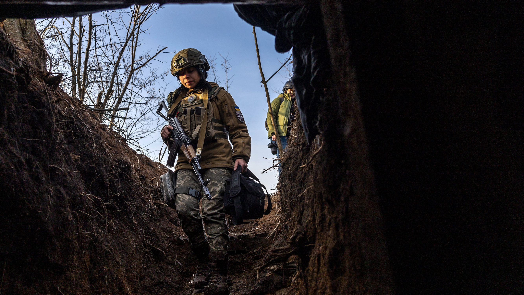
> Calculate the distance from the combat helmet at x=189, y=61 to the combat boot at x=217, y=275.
5 ft.
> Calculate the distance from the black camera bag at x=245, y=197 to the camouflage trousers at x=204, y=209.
1 ft.
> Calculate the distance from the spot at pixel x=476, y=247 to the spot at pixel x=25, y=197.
6 ft.
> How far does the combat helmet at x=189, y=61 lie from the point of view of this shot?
10 ft.
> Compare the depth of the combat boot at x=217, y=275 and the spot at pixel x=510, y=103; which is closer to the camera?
The spot at pixel x=510, y=103.
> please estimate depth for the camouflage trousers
9 ft.
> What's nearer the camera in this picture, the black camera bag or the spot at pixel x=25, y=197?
The spot at pixel x=25, y=197.
